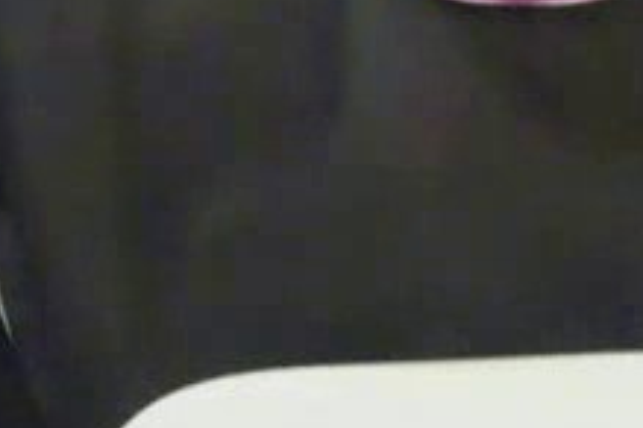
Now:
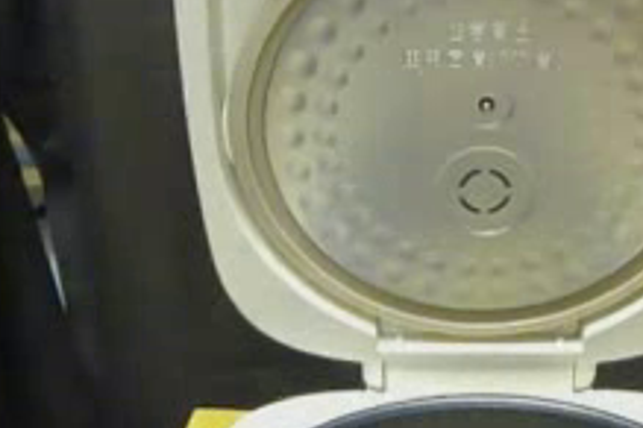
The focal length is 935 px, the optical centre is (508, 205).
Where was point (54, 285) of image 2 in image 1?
out of view
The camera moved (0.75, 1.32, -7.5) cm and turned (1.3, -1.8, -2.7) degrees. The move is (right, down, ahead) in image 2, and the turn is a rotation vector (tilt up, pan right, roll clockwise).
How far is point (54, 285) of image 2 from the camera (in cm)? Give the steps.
Same point in image 1: out of view, so can't triangulate
Depth by eye ≈ 69.5 cm
